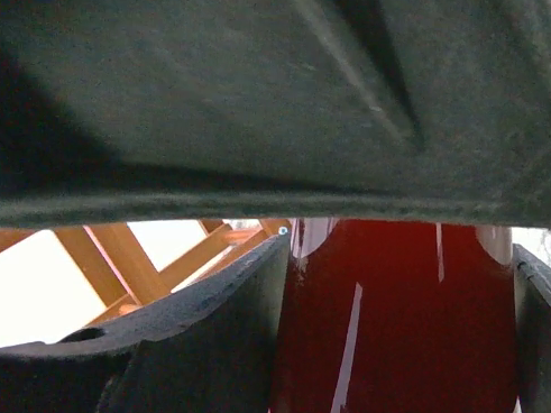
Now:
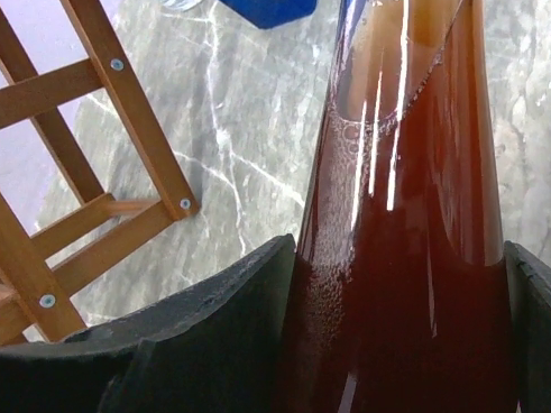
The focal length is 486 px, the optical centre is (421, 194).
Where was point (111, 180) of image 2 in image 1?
hidden
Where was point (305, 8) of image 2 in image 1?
hidden
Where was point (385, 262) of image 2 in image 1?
moved
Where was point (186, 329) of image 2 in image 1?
on the gripper
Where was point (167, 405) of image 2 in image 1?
on the gripper
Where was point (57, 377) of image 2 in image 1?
on the gripper
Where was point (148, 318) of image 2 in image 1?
on the gripper
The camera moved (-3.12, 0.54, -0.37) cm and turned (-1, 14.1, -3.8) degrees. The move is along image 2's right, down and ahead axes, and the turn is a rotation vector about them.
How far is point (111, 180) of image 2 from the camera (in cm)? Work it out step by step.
Match in image 1: hidden, so can't triangulate
Depth by eye ≈ 45.1 cm
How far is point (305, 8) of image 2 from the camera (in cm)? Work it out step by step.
Match in image 1: hidden, so can't triangulate
Depth by eye ≈ 36.3 cm
